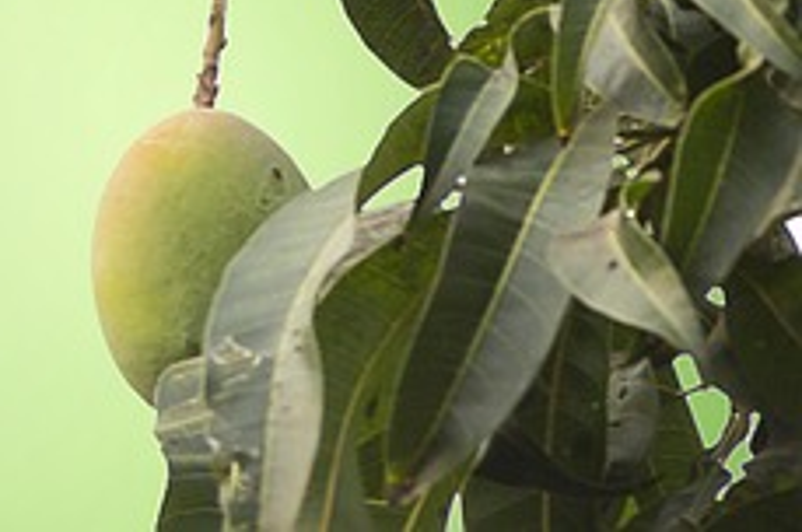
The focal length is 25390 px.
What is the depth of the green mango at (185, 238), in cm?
862.7
